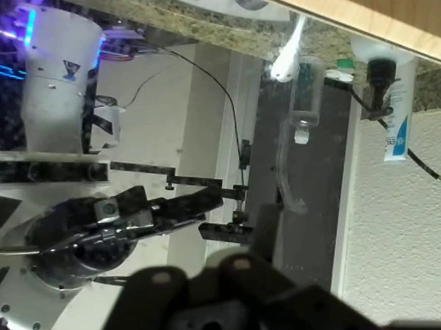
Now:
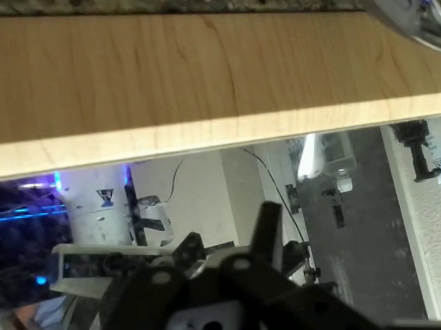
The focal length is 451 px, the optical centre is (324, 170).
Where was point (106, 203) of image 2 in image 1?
[68, 76]
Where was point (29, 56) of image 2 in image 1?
out of view
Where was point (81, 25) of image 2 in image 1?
out of view
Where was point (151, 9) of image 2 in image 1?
out of view
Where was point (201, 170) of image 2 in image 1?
[164, 97]
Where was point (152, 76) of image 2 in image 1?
out of view
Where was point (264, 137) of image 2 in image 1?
out of view
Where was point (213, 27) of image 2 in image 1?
out of view
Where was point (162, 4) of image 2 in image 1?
out of view
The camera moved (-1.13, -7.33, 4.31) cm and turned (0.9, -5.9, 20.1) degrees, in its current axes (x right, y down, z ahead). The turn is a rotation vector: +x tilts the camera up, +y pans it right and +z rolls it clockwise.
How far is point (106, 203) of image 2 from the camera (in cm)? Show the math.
Match in image 1: (68, 76)
Lens distortion: small
Corrected for the turn = (68, 76) rotated by (-0.9, 5.9, -20.1) degrees = (112, 169)
Shift in y = 169 - 203 = -34 px
Pixels from centre = 169 - 170 = -1 px
Depth = (focal length × move down - pixels from centre × move ahead) / shift = (451 × (-7.33) - (-1) × 4.31) / (-34) = (-3305.83 - (-4.31)) / (-34) = -3301.52 / (-34) = 97.1 cm
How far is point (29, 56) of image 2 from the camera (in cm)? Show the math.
Match in image 1: out of view, so can't triangulate
Depth ≈ 19.2 cm
